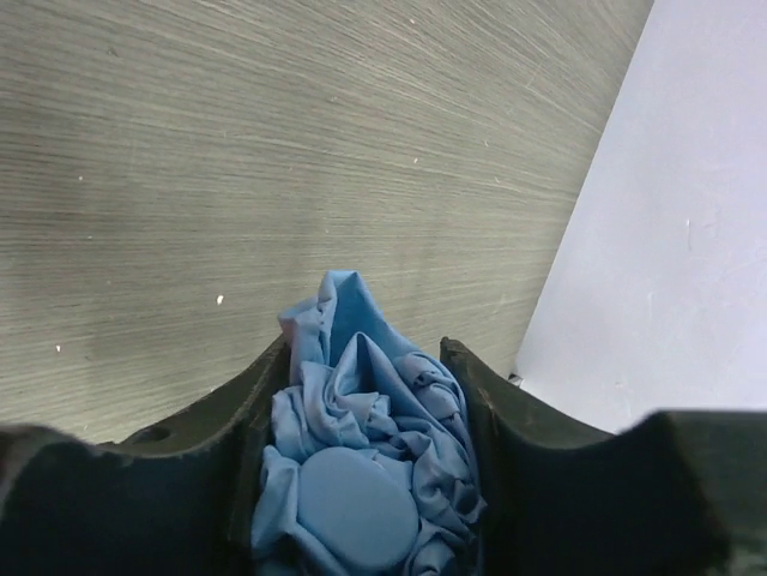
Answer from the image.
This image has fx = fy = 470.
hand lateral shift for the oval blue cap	left 0.2 cm
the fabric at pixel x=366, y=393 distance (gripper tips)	4.1 cm
